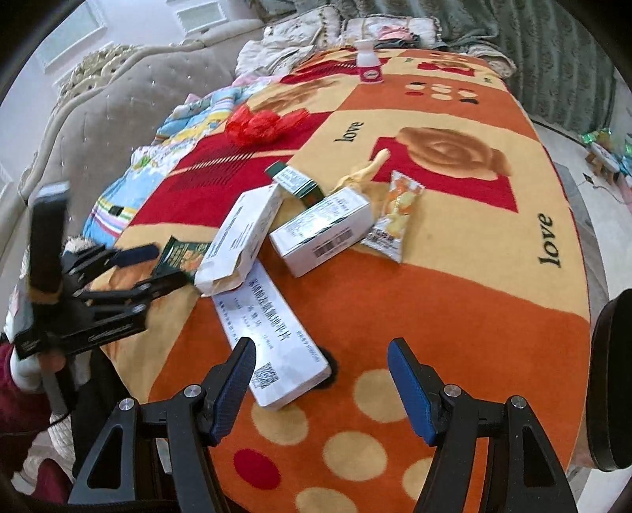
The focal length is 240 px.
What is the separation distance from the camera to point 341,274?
17.3 cm

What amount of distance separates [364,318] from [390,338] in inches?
0.82

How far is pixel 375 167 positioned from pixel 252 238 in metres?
0.120

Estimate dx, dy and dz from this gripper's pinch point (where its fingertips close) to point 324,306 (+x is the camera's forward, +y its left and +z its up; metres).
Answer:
(0.035, -0.003, 0.019)

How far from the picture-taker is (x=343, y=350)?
0.146 m

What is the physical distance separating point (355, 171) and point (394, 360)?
0.192 metres

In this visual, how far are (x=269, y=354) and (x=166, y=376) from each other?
115 mm

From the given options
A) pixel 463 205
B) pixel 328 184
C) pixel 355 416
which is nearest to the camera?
pixel 355 416

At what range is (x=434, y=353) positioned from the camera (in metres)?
0.130

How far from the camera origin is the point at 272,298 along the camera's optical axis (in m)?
0.157

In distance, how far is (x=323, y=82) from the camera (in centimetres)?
42.4

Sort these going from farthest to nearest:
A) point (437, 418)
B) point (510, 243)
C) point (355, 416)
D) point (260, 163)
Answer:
point (260, 163), point (510, 243), point (355, 416), point (437, 418)

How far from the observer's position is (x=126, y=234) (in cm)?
33.0

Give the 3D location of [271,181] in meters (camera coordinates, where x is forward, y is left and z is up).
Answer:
(0.257, 0.052, 0.112)

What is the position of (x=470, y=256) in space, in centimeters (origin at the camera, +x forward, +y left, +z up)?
(15.2, -11.1, 1.8)

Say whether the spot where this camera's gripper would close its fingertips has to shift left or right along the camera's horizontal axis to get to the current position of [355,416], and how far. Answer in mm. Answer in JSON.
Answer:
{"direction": "right", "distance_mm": 20}

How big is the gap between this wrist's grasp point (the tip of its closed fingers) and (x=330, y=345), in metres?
0.022

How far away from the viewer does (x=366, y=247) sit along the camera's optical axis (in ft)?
0.586

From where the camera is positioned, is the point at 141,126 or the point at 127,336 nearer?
the point at 127,336

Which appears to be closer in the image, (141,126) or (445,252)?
(445,252)

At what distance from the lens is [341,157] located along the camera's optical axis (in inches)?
9.73

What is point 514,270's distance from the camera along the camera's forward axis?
0.448ft

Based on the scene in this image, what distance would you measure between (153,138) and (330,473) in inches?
55.73

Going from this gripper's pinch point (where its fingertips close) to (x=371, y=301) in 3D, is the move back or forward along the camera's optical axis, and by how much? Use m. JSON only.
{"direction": "forward", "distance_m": 0.028}

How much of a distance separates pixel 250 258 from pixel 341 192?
0.267 feet

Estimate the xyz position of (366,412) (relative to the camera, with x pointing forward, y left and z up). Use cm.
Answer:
(12.4, -2.8, -7.6)

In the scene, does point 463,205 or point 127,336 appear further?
point 463,205
